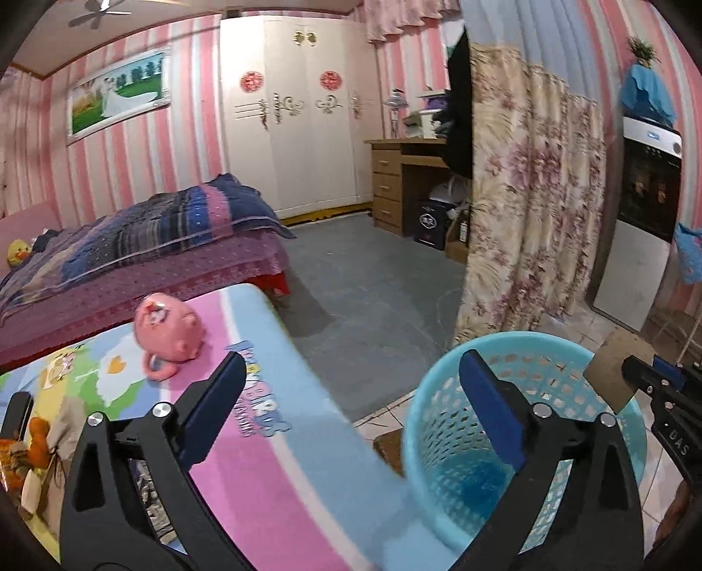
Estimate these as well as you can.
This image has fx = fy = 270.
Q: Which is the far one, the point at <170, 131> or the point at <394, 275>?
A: It would be the point at <170, 131>.
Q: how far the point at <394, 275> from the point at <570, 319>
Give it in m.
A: 0.98 metres or so.
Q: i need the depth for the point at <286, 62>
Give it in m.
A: Maybe 1.80 metres.
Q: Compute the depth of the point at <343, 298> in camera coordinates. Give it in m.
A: Close to 1.31 metres.
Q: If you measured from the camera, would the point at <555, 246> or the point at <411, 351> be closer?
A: The point at <555, 246>.
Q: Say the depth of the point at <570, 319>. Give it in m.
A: 0.96 metres.
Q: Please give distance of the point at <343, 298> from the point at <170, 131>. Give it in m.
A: They're about 2.51 metres apart.
